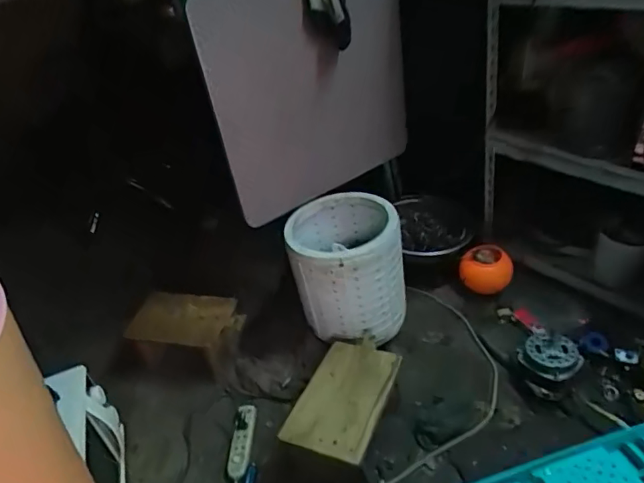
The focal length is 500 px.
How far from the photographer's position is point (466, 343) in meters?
1.409

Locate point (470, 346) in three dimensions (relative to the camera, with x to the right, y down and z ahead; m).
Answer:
(0.417, 0.295, 1.401)

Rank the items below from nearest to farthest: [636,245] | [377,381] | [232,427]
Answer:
1. [377,381]
2. [232,427]
3. [636,245]

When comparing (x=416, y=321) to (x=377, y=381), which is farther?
(x=416, y=321)

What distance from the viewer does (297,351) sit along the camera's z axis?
1.394 metres

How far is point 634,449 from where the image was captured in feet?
2.678

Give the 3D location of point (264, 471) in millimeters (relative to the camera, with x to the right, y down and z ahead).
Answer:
(-131, 527, 1145)

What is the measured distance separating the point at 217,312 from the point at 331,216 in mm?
421

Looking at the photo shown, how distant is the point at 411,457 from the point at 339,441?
0.229 m

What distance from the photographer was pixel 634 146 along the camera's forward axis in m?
1.159

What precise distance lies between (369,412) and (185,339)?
0.595 m

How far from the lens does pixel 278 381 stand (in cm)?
132.9

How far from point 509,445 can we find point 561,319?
1.473 feet

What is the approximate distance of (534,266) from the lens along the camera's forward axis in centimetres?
156.8

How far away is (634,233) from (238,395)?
1173 mm

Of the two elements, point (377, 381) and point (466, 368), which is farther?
point (466, 368)

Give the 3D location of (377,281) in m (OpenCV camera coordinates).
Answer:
(0.138, 0.098, 1.237)

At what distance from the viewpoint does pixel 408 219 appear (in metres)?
1.638

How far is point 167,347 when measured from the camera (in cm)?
142.3

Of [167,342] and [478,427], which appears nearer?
[478,427]

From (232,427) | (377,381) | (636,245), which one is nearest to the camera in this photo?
(377,381)

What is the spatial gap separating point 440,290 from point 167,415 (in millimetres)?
912

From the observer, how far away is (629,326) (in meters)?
1.320
